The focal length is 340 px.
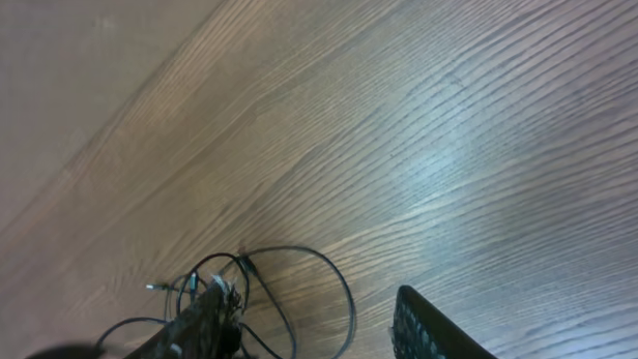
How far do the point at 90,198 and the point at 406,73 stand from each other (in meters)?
0.64

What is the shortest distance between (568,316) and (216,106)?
49.8 cm

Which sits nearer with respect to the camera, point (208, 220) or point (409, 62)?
point (409, 62)

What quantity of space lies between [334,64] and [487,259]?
28.4 cm

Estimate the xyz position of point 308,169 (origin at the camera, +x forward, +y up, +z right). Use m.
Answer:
(0.441, 0.014, -0.014)

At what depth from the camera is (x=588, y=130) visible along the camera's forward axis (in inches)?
12.16

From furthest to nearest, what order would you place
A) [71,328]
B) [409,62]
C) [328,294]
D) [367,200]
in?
[71,328] > [328,294] > [367,200] > [409,62]

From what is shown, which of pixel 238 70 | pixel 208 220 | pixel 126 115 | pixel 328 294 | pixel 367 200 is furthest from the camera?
pixel 126 115

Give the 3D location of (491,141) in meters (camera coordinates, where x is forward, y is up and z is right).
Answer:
(0.345, 0.040, 0.178)

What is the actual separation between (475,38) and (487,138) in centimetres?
10.3

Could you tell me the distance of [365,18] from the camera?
0.39 m

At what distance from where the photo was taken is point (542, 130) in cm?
32.5

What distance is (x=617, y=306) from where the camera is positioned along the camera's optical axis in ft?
1.02

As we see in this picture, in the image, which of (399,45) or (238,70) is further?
(238,70)

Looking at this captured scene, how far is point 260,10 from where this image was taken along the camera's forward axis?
1.488ft

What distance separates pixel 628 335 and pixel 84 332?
89.9 centimetres

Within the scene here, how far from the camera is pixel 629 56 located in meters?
0.29

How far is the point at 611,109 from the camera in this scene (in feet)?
0.98

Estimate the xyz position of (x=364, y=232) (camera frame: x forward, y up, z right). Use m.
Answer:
(0.415, -0.065, 0.056)

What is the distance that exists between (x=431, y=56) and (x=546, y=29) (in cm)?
10.6

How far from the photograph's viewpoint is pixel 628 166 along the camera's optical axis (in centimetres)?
29.9

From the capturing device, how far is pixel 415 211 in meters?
0.39

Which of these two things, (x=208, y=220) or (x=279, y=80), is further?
(x=208, y=220)
